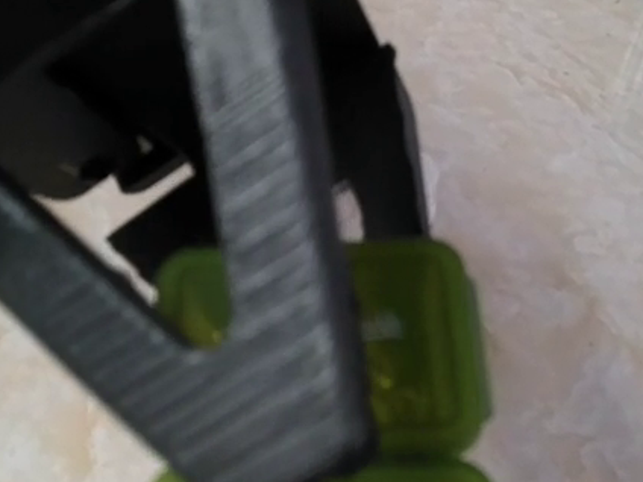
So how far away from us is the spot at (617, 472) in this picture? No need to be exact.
Approx. 12 in
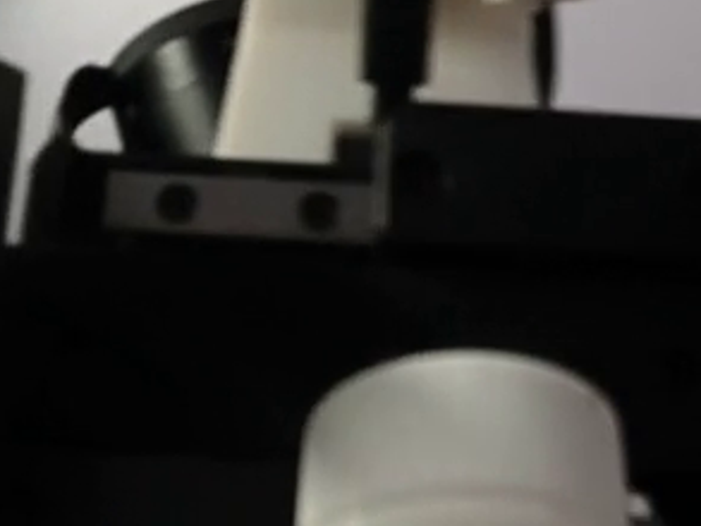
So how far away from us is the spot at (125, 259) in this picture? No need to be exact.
Approx. 6 in
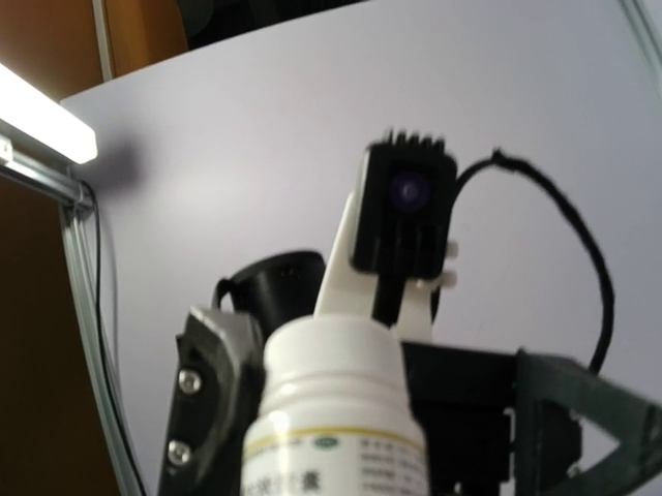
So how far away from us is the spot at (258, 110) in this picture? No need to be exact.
Approx. 34 in
